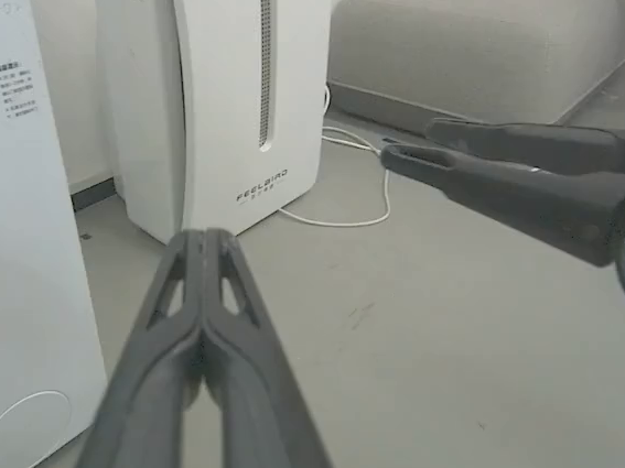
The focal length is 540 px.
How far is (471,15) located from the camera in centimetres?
123.4

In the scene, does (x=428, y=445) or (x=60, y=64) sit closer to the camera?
(x=428, y=445)

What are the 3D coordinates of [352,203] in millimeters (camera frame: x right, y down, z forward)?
(78, -66, 1184)

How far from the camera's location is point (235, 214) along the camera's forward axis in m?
1.000

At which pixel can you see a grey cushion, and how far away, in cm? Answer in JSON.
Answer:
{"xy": [482, 29], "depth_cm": 122.1}

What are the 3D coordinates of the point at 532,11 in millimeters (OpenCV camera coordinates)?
(456, -469, 1203)

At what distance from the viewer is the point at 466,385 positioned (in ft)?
2.634

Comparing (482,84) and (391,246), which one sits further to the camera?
(482,84)

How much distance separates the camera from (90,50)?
96.9cm

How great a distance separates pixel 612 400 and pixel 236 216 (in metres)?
0.633

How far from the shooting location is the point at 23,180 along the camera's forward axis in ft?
1.464

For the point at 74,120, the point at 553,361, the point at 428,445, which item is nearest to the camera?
the point at 428,445

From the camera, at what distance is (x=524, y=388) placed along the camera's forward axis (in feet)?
2.651

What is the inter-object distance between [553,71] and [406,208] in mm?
428

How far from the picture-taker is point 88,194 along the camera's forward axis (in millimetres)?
1104

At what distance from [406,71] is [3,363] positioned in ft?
3.735

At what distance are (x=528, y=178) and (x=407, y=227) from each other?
93.8 centimetres

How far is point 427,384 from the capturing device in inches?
31.50
